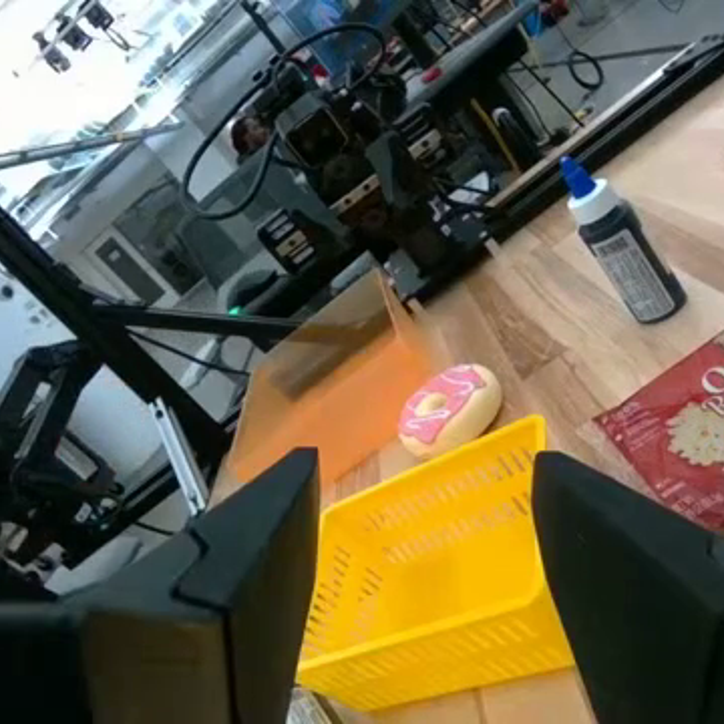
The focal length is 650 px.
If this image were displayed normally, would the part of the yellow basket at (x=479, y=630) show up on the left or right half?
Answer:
Right.
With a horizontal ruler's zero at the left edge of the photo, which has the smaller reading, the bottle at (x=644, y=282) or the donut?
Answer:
The donut.
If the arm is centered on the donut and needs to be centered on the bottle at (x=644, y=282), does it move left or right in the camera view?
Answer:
Right.
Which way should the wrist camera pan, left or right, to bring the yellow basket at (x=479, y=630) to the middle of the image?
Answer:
Right.
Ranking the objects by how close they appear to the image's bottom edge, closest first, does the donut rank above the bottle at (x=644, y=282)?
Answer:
Yes.
